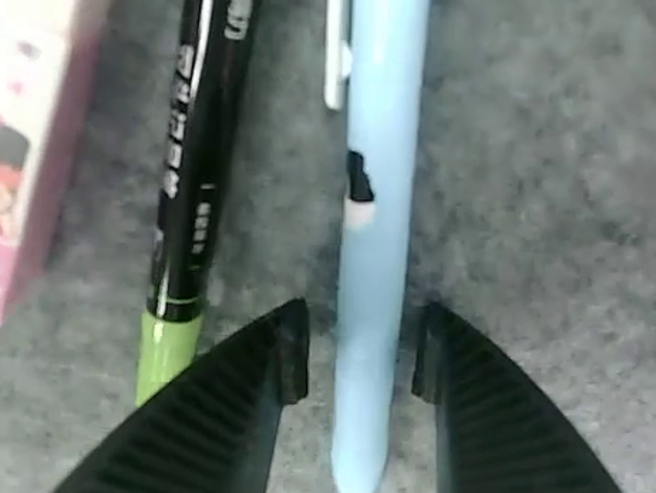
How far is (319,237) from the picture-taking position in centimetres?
11.9

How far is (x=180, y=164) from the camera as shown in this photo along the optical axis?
0.10 metres

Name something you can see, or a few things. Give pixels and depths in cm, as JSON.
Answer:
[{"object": "blue pen", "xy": [380, 165], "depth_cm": 10.4}, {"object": "black pen", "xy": [202, 123], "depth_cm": 10.1}]

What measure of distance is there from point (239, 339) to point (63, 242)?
38 millimetres

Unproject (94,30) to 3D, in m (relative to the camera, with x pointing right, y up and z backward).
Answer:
(-0.036, 0.033, -0.100)

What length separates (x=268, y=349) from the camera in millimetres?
114

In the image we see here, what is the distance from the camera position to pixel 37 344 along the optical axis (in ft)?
0.43

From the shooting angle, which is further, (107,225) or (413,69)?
(107,225)

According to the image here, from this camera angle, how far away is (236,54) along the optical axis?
0.319 ft

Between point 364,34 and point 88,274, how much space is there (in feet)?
0.23

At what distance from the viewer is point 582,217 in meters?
0.11

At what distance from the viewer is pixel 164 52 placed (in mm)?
105

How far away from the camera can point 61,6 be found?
9.1cm

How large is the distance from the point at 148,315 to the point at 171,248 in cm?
1.6

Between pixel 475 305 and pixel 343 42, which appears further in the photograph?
pixel 475 305

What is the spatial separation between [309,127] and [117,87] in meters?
0.03

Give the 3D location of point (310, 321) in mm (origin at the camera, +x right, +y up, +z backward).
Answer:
(-3, -15, -128)

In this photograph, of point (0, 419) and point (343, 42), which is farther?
point (0, 419)
